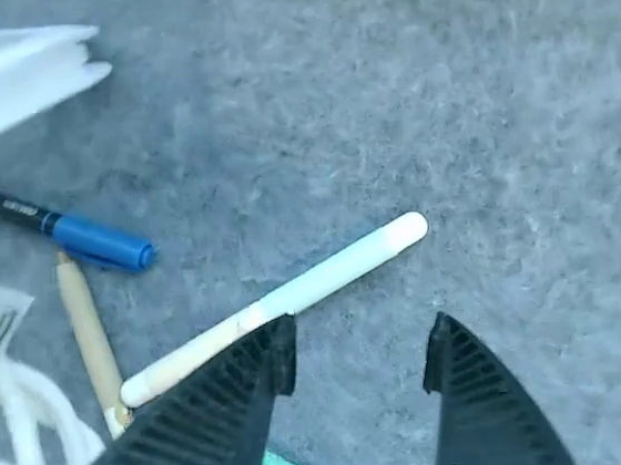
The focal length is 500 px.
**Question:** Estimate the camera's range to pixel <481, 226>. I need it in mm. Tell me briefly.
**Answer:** 191 millimeters from the camera.

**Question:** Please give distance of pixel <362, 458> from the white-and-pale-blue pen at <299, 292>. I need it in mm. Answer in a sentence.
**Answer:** The distance is about 72 millimeters.

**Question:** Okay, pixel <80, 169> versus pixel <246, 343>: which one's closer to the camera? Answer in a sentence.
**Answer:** Pixel <246, 343> is nearer.

